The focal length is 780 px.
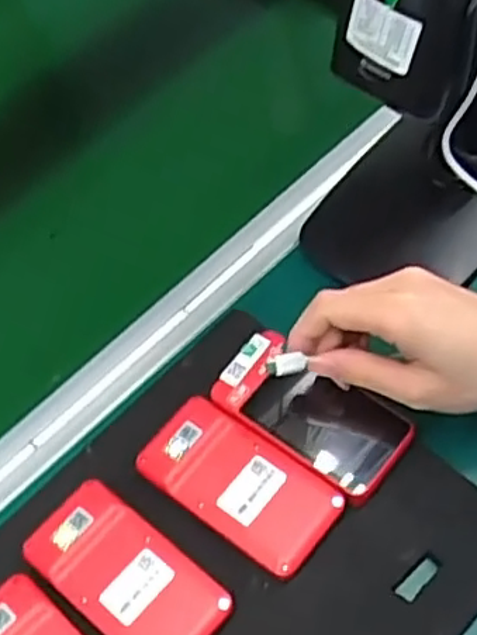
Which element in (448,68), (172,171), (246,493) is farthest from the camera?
(172,171)

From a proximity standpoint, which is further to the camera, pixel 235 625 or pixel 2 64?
pixel 2 64

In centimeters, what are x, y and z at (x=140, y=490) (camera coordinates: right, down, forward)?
(-6.1, 10.7, 47.3)

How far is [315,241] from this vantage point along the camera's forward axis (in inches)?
23.80

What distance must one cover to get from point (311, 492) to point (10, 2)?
57.3 centimetres

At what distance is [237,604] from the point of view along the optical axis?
43.1 centimetres

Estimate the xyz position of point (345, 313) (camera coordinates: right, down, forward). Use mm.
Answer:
(59, -1, 434)

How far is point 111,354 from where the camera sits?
0.552 m

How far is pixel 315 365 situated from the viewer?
17.90 inches

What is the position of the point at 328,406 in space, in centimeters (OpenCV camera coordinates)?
(5.9, 5.8, 50.3)

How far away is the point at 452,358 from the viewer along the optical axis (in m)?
0.429

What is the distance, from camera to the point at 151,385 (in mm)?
527

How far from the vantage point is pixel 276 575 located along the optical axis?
432mm

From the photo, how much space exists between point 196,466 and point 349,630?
0.132 meters

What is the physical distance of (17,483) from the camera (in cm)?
50.5

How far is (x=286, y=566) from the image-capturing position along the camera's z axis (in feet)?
1.415

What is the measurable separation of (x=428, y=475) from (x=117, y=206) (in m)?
0.627

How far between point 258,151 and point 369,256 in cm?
36.7

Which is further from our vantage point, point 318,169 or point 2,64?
point 2,64

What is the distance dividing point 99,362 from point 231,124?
455mm

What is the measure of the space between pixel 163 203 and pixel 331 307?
1.902 feet

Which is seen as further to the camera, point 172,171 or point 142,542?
point 172,171

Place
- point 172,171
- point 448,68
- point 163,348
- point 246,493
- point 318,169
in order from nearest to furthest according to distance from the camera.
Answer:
point 448,68
point 246,493
point 163,348
point 318,169
point 172,171
